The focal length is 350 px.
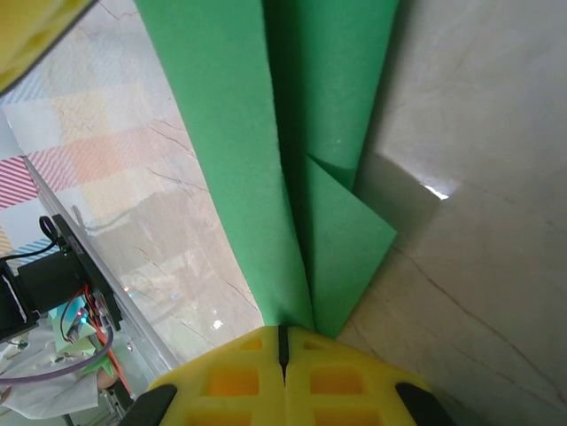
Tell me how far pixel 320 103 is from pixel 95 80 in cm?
12.4

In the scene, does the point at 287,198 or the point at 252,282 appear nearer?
the point at 287,198

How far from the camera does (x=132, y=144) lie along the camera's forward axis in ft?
0.441

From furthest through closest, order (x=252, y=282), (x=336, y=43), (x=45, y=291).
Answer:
(x=45, y=291) > (x=252, y=282) > (x=336, y=43)

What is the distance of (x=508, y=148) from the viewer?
1.52 inches

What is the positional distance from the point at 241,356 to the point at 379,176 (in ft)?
0.153

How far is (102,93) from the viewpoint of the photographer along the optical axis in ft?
0.454

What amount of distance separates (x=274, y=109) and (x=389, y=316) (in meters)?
0.042

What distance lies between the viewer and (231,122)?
62mm

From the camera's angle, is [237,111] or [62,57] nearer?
[237,111]

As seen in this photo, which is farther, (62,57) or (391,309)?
(62,57)

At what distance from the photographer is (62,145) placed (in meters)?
0.254

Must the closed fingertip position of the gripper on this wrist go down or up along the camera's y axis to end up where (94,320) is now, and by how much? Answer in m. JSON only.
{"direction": "down", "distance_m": 0.103}

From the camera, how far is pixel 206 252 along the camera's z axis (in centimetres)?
11.9

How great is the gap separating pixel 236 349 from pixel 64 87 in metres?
0.177

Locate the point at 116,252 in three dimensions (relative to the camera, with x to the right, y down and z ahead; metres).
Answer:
(-0.118, 0.028, 0.252)

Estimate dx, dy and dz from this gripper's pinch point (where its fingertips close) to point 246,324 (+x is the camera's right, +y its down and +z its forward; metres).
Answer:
(-0.012, 0.002, 0.025)

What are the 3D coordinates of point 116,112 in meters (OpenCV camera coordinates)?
(-0.063, -0.039, 0.134)

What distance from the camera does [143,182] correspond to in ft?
0.467

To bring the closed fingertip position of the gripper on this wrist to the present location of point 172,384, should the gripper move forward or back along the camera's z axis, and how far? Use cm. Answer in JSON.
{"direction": "back", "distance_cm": 3.1}

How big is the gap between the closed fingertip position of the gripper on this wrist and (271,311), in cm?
1.1

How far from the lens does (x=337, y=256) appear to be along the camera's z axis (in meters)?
0.063

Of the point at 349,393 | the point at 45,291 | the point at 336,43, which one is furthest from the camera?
the point at 45,291

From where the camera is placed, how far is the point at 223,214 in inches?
3.20

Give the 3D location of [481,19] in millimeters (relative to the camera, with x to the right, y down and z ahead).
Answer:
(21, -20, 36)

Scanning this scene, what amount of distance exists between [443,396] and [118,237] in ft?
0.707

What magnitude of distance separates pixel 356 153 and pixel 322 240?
1.8 cm
